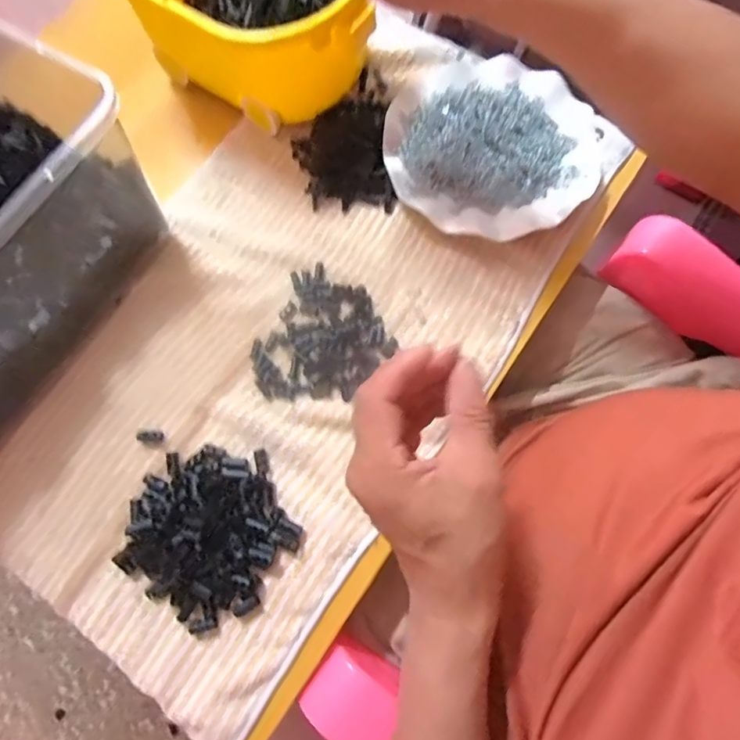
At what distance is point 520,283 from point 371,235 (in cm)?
13.5

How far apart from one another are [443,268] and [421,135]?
0.125m

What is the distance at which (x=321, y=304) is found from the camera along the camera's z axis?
40.0 cm

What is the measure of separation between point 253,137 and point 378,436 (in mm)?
367

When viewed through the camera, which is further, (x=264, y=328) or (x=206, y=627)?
(x=264, y=328)

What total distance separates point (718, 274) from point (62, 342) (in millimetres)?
548

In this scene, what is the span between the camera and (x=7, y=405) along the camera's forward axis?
0.361 metres

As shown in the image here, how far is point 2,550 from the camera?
36.0 centimetres

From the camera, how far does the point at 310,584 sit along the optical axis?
33.8cm

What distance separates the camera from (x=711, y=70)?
0.921 ft

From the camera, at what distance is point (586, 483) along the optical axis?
282 millimetres

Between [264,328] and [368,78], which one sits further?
[368,78]

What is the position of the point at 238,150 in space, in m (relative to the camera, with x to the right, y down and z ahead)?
(-0.126, -0.211, 0.462)

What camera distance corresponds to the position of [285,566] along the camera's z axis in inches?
13.59

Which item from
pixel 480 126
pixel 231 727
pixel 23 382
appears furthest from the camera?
pixel 480 126

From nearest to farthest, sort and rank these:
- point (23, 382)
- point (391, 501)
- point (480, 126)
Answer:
point (391, 501) < point (23, 382) < point (480, 126)

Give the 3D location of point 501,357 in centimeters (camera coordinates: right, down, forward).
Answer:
(10.8, -1.0, 39.0)

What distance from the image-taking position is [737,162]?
300 millimetres

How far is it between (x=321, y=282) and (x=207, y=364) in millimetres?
117

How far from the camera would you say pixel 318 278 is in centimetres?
40.8

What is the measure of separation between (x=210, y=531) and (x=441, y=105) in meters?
0.410

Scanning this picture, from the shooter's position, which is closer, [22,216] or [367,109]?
[22,216]

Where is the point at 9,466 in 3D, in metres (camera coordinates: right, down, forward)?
(-0.280, 0.075, 0.370)
